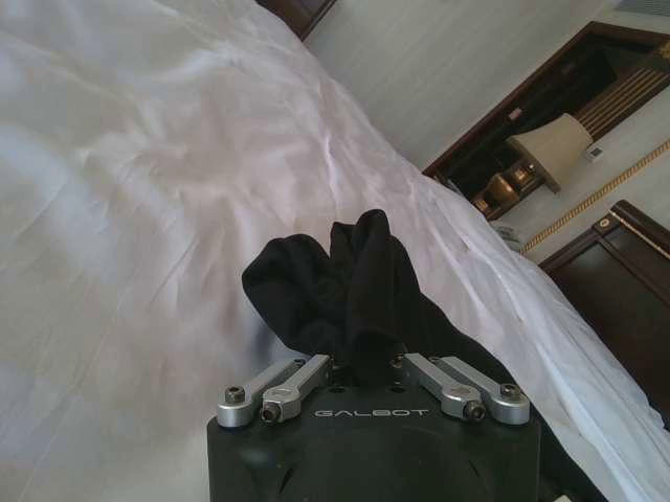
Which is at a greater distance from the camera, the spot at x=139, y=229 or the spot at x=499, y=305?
The spot at x=499, y=305.
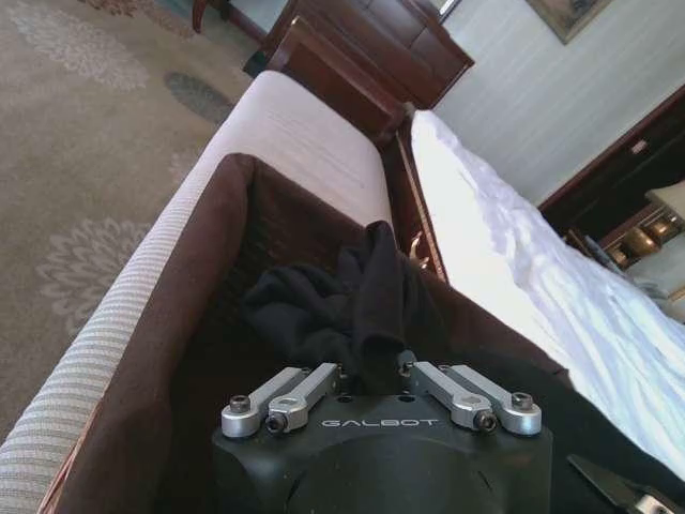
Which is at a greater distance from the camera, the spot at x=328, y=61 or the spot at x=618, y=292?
The spot at x=618, y=292.
